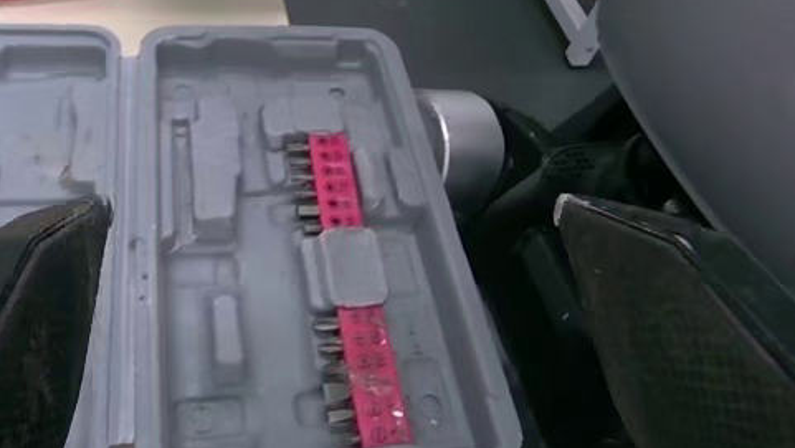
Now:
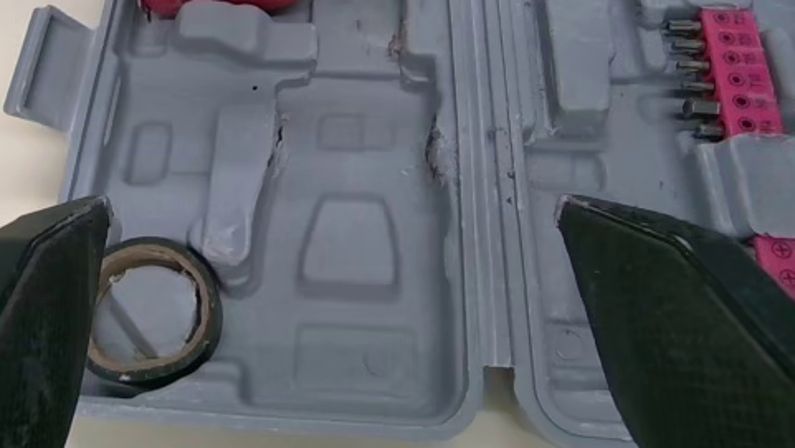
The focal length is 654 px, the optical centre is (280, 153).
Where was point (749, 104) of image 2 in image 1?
[338, 206]
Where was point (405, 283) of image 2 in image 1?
hidden
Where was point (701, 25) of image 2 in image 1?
[308, 147]
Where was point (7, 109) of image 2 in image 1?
out of view
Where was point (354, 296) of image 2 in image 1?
hidden
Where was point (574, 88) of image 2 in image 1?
[206, 201]
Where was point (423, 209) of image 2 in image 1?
hidden
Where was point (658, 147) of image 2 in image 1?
[282, 245]
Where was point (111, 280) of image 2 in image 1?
out of view
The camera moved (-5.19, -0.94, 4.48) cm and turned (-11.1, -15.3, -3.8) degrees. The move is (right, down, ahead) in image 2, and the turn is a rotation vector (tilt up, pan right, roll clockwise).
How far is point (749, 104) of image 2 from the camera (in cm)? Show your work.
In image 1: (338, 206)
Lens distortion: small
With the camera's turn undone = (338, 206) rotated by (11.1, 15.3, 3.8) degrees = (524, 88)
Disparity in x = 524 − 749 = -225 px
Pixels from centre = 524 − 280 = 244 px
Depth = (focal length × move right − pixels from centre × move ahead) ÷ disparity = (654 × (-5.19) − 244 × 4.48) ÷ (-225) = (-3394.26 − 1093.12) ÷ (-225) = -4487.38 ÷ (-225) = 19.9 cm
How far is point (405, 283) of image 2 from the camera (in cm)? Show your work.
In image 1: hidden, so can't triangulate
Estimated depth ≈ 19.1 cm
